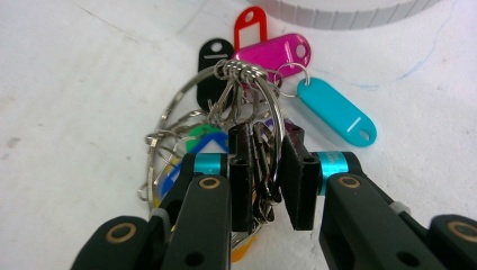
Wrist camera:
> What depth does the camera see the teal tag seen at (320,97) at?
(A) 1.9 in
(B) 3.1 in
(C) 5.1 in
(C) 5.1 in
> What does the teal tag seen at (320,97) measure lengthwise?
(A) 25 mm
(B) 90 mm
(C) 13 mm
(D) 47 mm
(D) 47 mm
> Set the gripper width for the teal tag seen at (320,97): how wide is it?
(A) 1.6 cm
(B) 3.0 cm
(A) 1.6 cm
